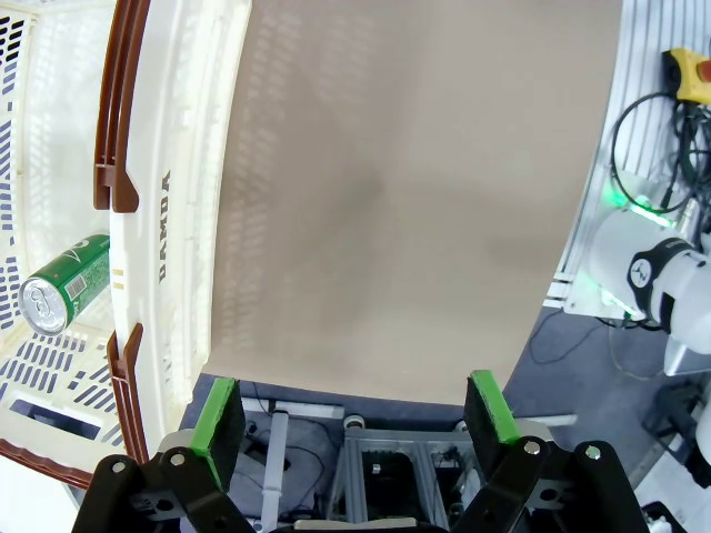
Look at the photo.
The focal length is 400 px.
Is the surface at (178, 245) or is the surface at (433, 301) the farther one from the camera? The surface at (433, 301).
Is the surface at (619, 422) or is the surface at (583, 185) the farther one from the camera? The surface at (619, 422).
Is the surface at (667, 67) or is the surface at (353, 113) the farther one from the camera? The surface at (667, 67).
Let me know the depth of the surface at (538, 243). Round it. 39 centimeters.
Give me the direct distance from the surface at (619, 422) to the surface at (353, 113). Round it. 234 centimeters.
